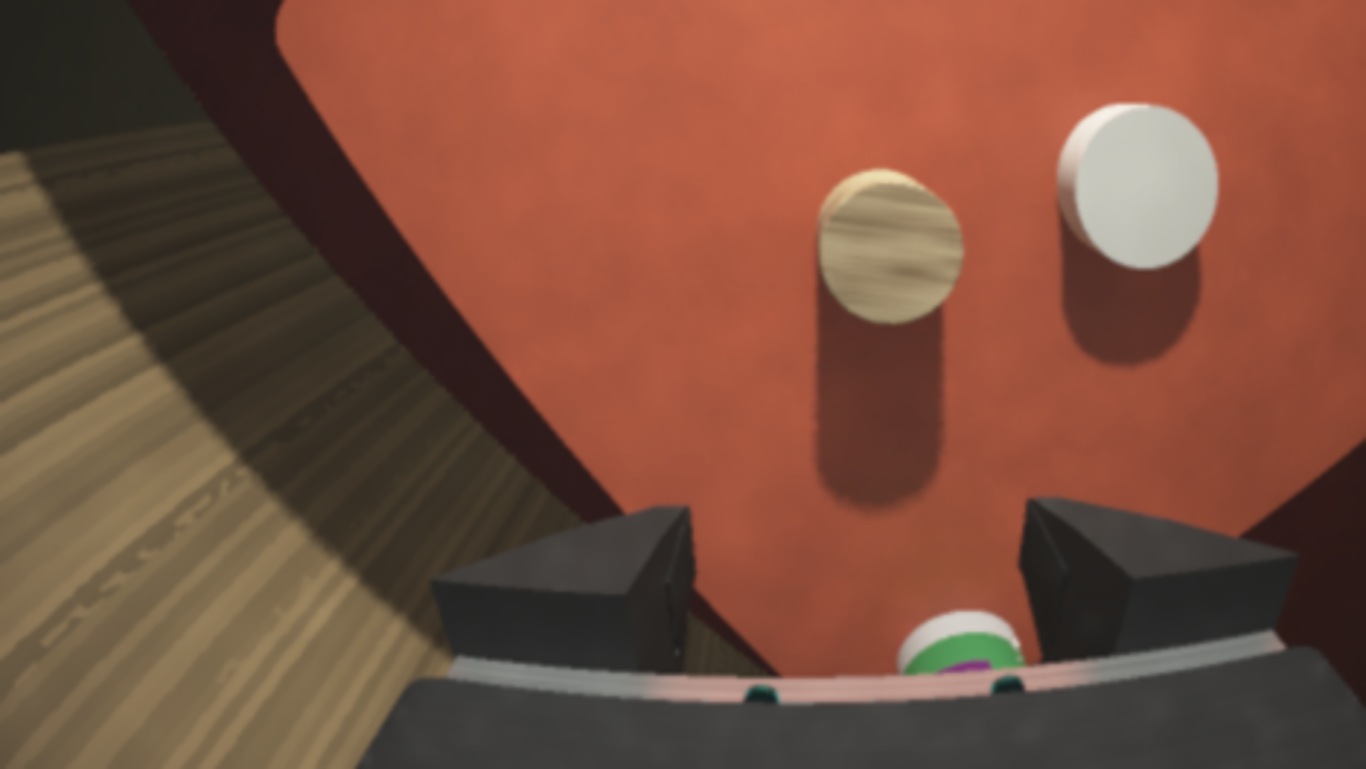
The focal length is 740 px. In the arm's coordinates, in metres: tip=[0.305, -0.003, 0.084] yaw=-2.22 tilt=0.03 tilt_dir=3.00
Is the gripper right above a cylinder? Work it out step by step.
Cylinder: pixel (889, 246)
Going straight down, the gripper lands at: (831, 337)
Gap right in the image ≈ 0.017 m
Gap up in the image ≈ 0.042 m
Image right, in the arm's axes = (cos(yaw), sin(yaw)) = (cos(-2.22), sin(-2.22)) = (-0.605, -0.797)
Image up, in the arm's axes = (-sin(yaw), cos(yaw)) = (0.797, -0.605)
Move = gap right * image right + gap up * image up = 0.017 * (-0.605, -0.797) + 0.042 * (0.797, -0.605) = (0.023, -0.039) m
Target = tip + move = (0.305, -0.003) + (0.023, -0.039) = (0.328, -0.042) m
Length of the move = sqrt(0.023^2 + (-0.039)^2) = 0.045 m
Lined up (within 0.02 m)? 0.045 >= 0.02, so no
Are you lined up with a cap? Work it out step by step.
Cap: pixel (1137, 184)
Going straight down, the gripper lands at: (831, 337)
Gap right in the image ≈ 0.109 m
Gap up in the image ≈ 0.060 m
Image right, in the arm's axes = (cos(yaw), sin(yaw)) = (cos(-2.22), sin(-2.22)) = (-0.605, -0.797)
Image up, in the arm's axes = (-sin(yaw), cos(yaw)) = (0.797, -0.605)
Move = gap right * image right + gap up * image up = 0.109 * (-0.605, -0.797) + 0.060 * (0.797, -0.605) = (-0.018, -0.123) m
Target = tip + move = (0.305, -0.003) + (-0.018, -0.123) = (0.287, -0.126) m
Length of the move = sqrt((-0.018)^2 + (-0.123)^2) = 0.124 m
Lined up (within 0.02 m)? 0.124 >= 0.02, so no
